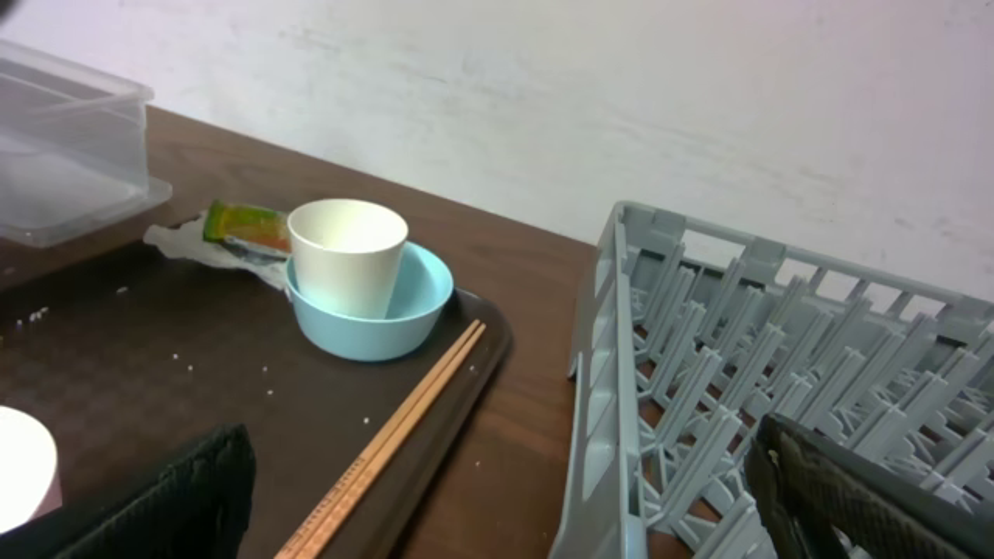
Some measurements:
> Looking at the image, does the black tray at pixel <95, 378> sit to the right of the end effector?
Nope.
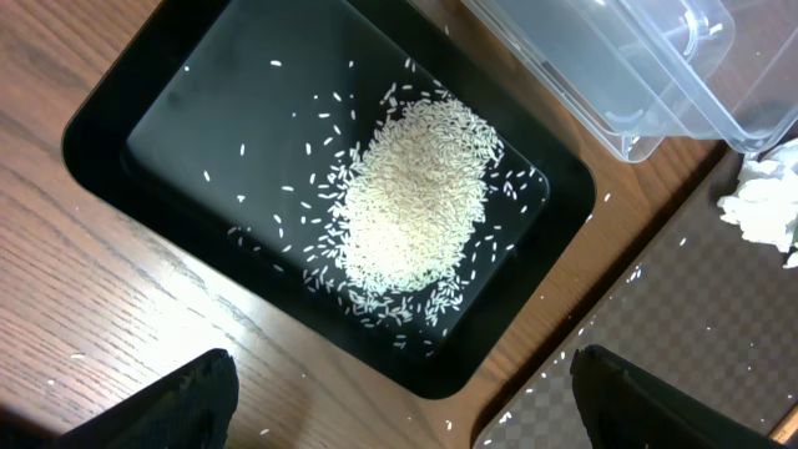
> Looking at the image, does the black tray at pixel <192, 97> sit to the right of the end effector?
Nope.
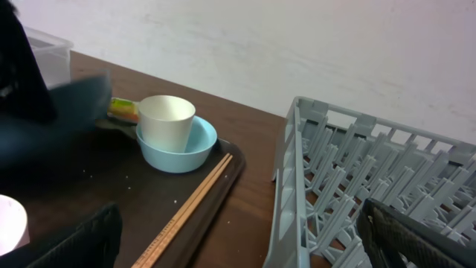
> Looking at the image, does the black tray at pixel <93, 172> sit to the right of the end effector?
Nope.
